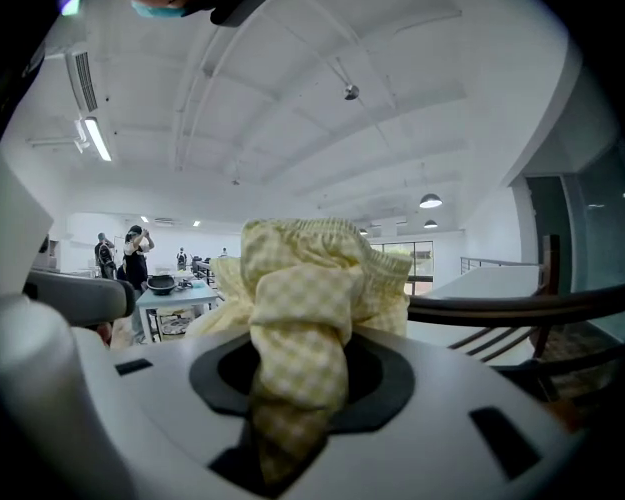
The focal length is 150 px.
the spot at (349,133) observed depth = 260.0 cm
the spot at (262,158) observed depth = 321.0 cm
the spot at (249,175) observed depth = 382.2 cm
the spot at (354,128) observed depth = 246.7 cm
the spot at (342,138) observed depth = 274.2 cm
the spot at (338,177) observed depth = 415.0 cm
